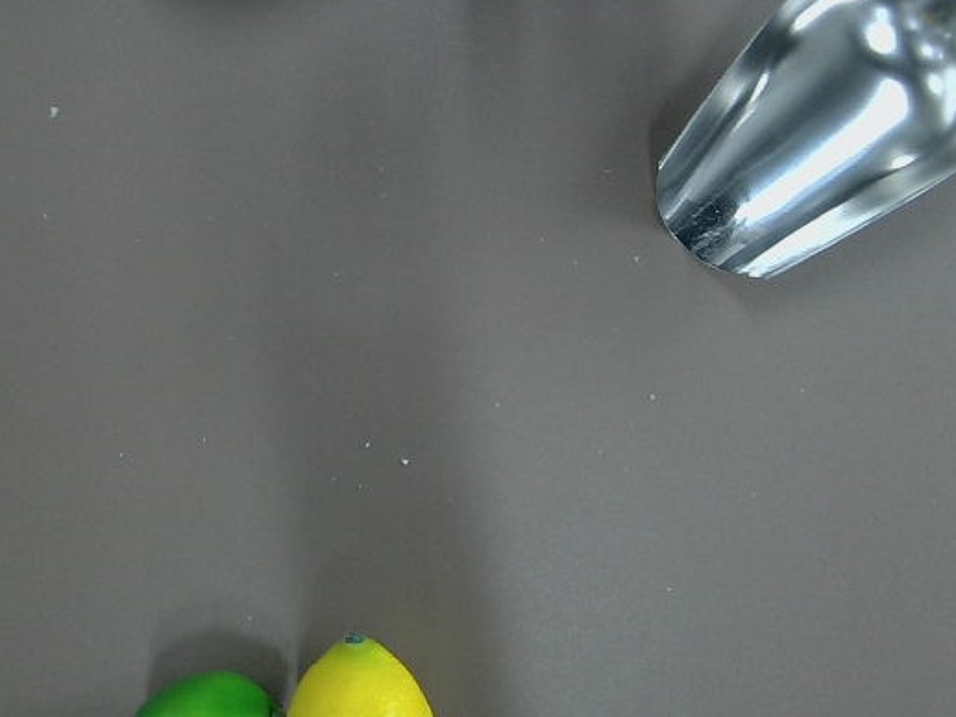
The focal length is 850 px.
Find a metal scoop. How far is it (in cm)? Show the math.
Location: (827, 108)
Edge pixels: (778, 6), (904, 204)
Size in pixels = √((904 - 778)² + (204 - 6)²) = 235 px
Actual size ≈ 9.9 cm
Depth = focal length × actual size / size in pixels = 850 × 9.9 / 235 = 35.8 cm
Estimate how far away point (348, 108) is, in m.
0.414
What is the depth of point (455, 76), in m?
0.408
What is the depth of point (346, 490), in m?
0.409
